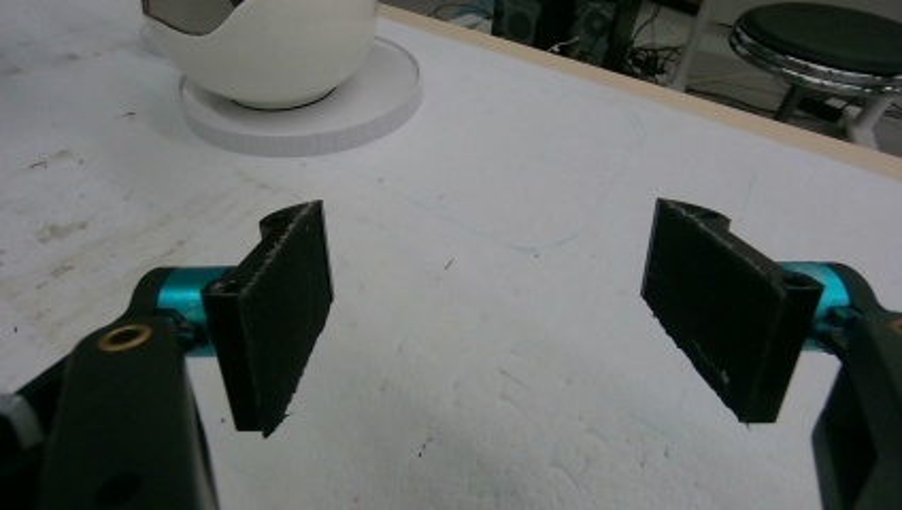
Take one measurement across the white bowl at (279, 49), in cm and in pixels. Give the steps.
Real size ≈ 11.2 cm
Edges: (166, 54), (366, 54)
Size in pixels = 366 - 166 = 200 px
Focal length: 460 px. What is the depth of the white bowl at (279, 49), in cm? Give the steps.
Depth = focal length * real size / size in pixels = 460 * 11.2 / 200 = 25.8 cm
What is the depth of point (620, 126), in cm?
31.9
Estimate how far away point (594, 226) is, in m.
0.246
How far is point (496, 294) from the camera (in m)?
0.212
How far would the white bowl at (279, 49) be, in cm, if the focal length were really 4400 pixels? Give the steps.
Depth = focal length * real size / size in pixels = 4400 * 11.2 / 200 = 246.4 cm
